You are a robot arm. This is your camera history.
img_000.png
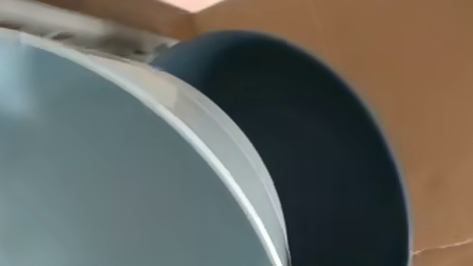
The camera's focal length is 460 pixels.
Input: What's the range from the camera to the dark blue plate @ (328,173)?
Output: 0.248 meters, roughly.
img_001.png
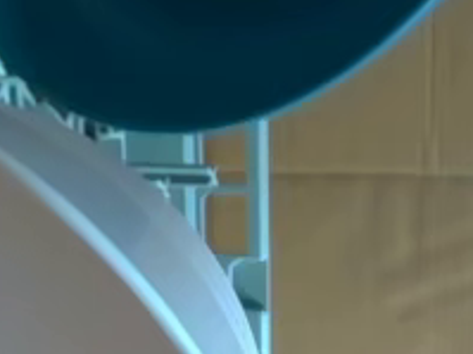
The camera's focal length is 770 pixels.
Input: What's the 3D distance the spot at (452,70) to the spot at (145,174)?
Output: Best guess: 0.238 meters.
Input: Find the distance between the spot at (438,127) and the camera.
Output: The camera is 0.541 meters from the spot at (438,127).
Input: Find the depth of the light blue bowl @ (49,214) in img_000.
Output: Approximately 0.151 meters.
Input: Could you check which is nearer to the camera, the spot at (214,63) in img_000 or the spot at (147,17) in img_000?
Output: Going with the spot at (214,63) in img_000.
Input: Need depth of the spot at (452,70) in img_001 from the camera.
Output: Its depth is about 0.532 meters.
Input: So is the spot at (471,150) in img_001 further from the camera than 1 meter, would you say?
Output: No.
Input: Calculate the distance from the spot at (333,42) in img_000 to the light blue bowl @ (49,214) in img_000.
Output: approx 0.500 meters
